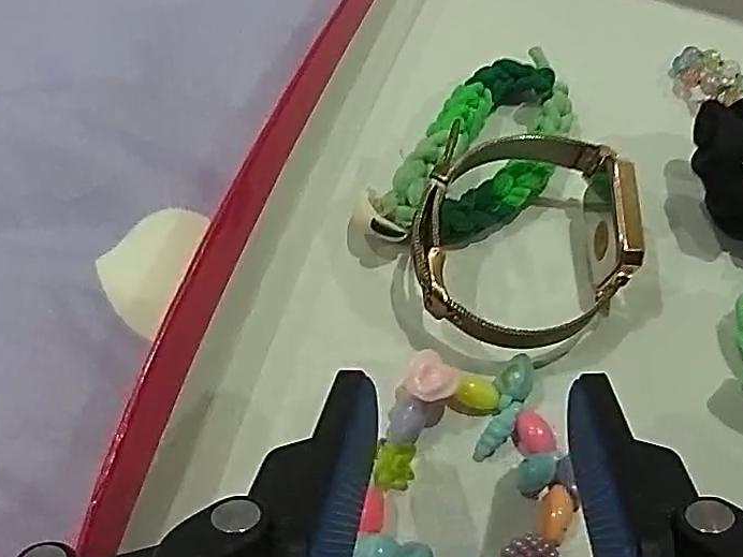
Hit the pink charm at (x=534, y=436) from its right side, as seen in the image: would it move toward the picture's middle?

yes

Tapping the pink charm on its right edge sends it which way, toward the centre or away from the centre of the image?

toward the centre

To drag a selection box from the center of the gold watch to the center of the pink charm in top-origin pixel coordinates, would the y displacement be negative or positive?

positive

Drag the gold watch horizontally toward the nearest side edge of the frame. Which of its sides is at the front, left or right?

right

